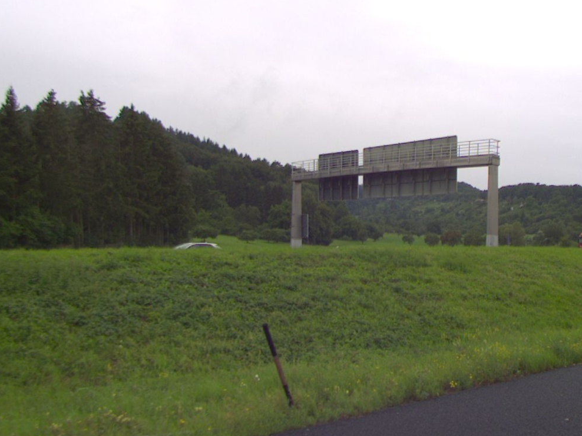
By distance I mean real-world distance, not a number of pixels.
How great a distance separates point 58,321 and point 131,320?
1034mm

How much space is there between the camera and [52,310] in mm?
9078

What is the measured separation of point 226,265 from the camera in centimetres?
1339

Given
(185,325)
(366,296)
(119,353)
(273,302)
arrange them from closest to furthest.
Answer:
1. (119,353)
2. (185,325)
3. (273,302)
4. (366,296)

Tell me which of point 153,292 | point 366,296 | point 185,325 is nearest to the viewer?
point 185,325

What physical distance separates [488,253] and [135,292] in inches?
589

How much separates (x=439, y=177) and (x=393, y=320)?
108 feet

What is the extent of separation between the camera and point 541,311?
1475 cm

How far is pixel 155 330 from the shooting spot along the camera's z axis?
9.13 meters

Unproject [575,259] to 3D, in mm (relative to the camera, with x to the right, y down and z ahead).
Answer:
(11878, 1672, 23606)

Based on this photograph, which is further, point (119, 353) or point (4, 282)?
point (4, 282)

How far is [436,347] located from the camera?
10150 mm

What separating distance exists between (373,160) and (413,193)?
16.5 feet

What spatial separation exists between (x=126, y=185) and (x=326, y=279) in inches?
2718

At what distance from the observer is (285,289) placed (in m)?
12.3

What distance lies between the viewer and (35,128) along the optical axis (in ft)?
218

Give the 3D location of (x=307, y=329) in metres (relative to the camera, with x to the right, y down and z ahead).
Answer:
(0.32, 1.93, 10.36)

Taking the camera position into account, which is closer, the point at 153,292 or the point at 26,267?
the point at 26,267

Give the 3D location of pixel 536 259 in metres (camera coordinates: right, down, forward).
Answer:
(9.89, 1.58, 22.86)

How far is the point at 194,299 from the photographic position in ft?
34.9

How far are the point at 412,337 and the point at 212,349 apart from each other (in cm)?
409

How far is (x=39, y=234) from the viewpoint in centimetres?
6477

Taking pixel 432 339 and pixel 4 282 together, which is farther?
pixel 432 339
